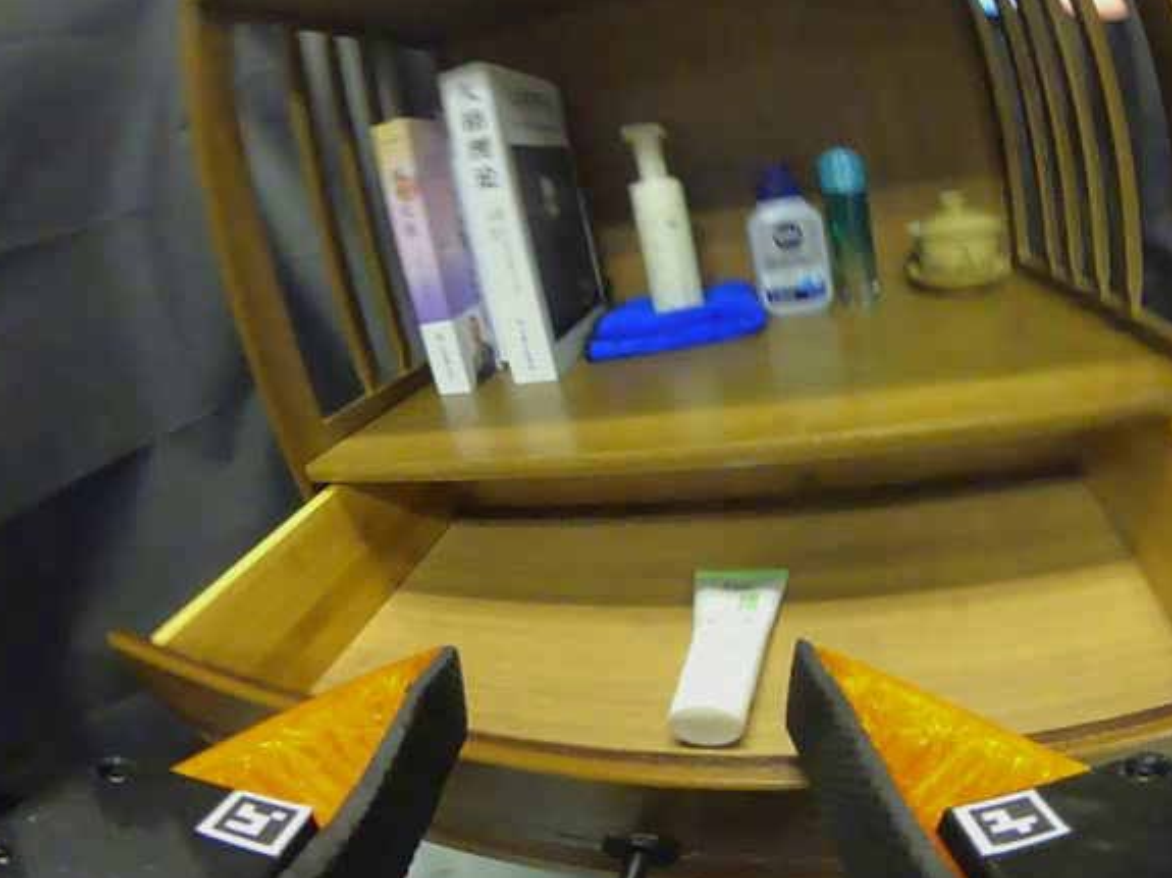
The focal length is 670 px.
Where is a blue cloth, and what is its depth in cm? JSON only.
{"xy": [638, 328], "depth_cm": 50.4}
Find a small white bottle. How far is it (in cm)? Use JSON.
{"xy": [793, 278], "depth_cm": 51.3}
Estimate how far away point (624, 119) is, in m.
0.601
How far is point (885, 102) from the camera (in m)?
0.536
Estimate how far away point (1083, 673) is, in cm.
23.0
